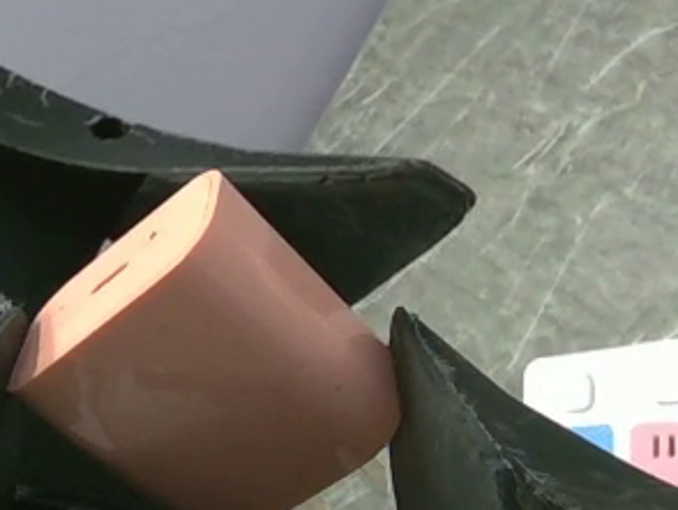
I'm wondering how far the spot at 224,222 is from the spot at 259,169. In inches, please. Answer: 2 inches
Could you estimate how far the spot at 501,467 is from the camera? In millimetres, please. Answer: 89 millimetres
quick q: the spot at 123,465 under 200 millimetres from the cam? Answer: Yes
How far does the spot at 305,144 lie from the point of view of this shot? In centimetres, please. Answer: 76 centimetres
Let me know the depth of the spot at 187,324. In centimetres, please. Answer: 12 centimetres
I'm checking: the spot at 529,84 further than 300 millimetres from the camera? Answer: Yes
